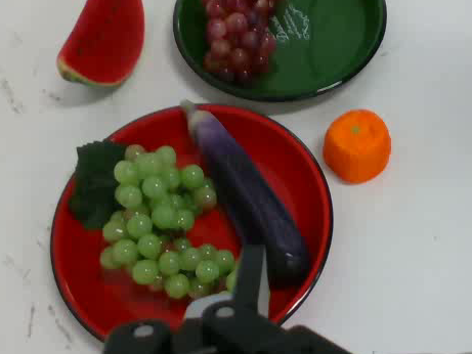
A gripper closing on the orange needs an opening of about six centimetres.
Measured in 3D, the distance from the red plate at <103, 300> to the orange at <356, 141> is twenty-six centimetres.
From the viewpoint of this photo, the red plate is fifty-three centimetres away.
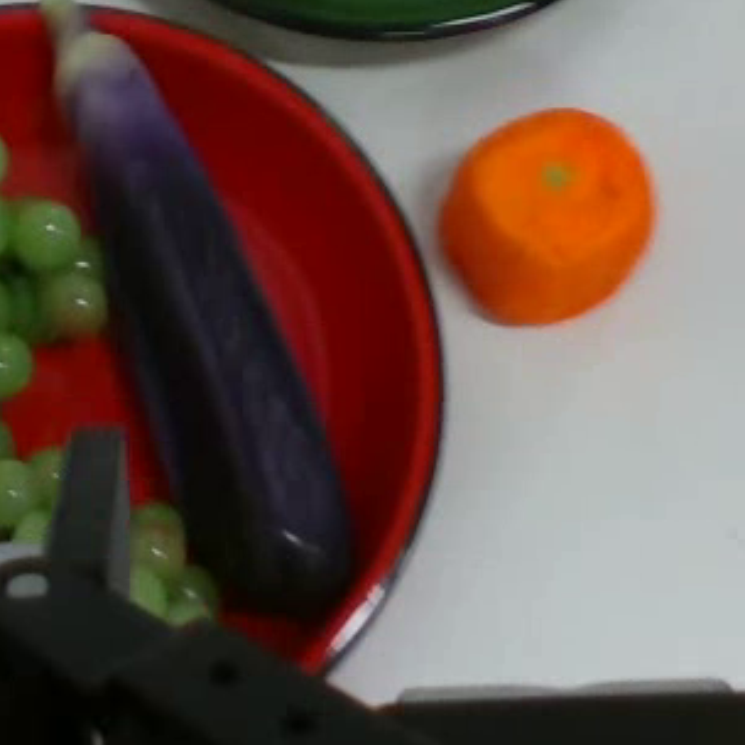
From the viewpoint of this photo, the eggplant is forty-one centimetres away.
